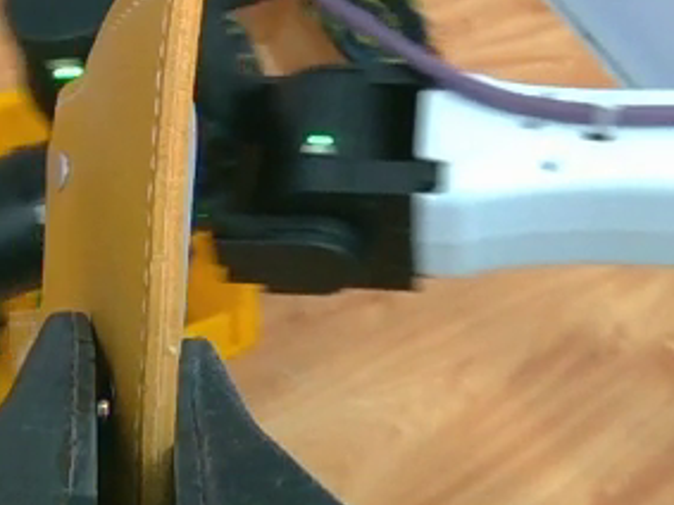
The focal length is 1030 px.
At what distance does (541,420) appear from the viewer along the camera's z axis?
0.695 metres

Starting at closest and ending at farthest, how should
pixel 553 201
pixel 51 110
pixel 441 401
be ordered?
1. pixel 51 110
2. pixel 553 201
3. pixel 441 401

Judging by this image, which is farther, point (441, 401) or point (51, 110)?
point (441, 401)

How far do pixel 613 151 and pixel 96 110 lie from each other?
26.1 cm

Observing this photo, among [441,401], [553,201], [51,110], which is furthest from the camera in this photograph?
[441,401]

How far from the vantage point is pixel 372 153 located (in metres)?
0.376

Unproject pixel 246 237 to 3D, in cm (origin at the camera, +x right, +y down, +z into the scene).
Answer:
(-3.3, -0.6, 36.7)

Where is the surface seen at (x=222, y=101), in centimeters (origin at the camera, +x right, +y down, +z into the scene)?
(-4.3, -5.6, 38.0)

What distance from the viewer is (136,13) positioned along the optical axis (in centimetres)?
12.3

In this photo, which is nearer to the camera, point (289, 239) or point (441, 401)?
point (289, 239)

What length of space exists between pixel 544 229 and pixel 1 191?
19.9 centimetres

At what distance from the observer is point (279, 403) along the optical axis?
614 mm

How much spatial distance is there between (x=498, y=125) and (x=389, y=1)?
406 millimetres

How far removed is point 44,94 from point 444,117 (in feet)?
0.465

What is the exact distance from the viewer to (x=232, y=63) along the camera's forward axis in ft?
1.287

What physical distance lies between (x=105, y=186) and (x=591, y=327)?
0.667 metres

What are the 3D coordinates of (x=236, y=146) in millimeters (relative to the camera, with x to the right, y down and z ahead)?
(-39, -40, 388)

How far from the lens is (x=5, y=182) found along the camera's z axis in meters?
0.382

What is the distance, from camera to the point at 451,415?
66.4 centimetres

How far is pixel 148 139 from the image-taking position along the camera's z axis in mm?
111

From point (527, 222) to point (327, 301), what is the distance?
310mm

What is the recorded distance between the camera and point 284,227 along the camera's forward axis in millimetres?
368
